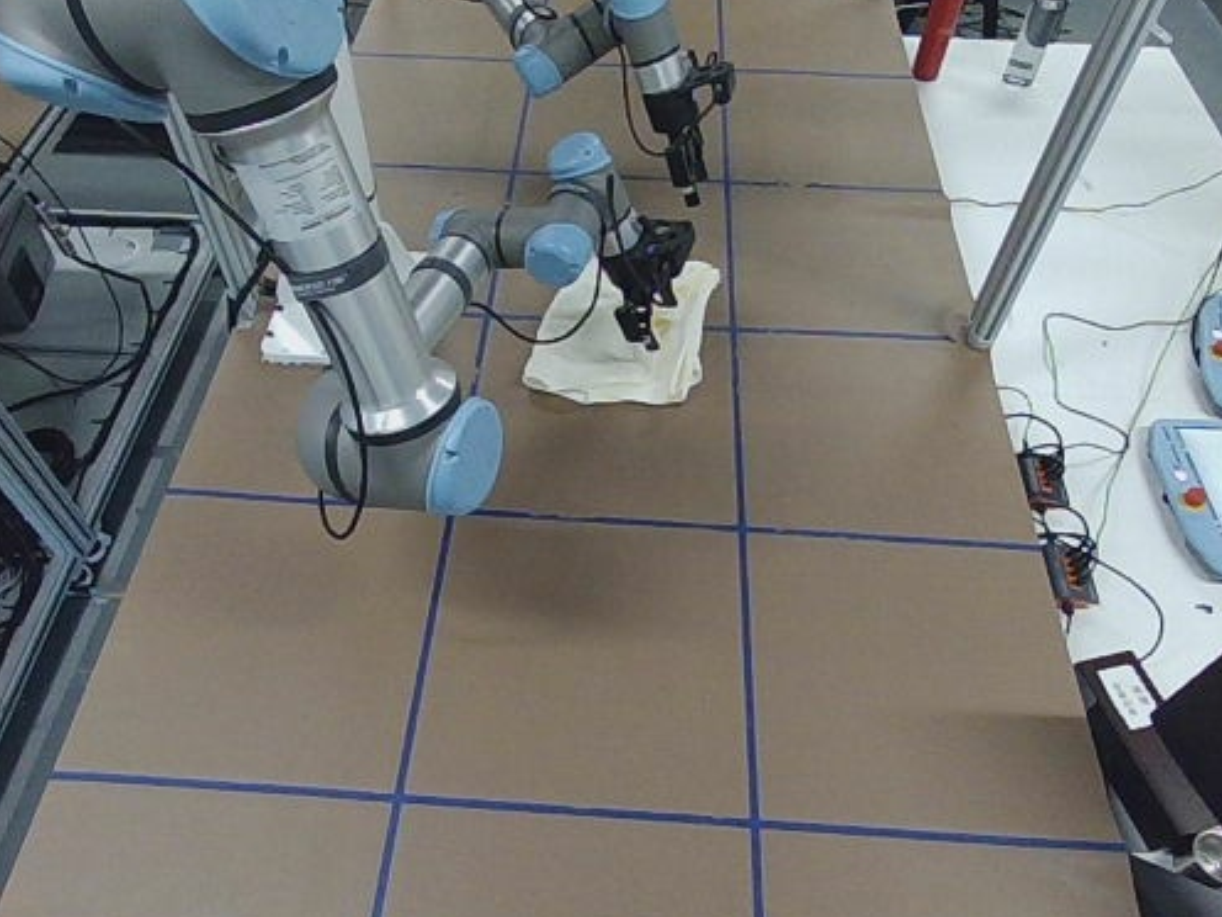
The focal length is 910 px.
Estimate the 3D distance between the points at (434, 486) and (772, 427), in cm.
66.8
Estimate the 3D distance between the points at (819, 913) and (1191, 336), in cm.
129.6
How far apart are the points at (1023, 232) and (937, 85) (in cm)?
104.7
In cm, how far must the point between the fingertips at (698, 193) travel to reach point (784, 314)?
23.9
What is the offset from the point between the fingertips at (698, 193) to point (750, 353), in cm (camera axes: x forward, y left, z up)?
-0.1, -8.2, -25.4
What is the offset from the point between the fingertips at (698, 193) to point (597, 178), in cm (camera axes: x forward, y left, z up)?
-30.3, 16.8, -9.8
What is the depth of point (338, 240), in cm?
71.5
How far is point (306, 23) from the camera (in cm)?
61.1
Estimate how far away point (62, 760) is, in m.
1.047
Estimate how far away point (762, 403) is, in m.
1.373
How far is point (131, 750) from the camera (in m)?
1.055
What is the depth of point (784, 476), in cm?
129.3
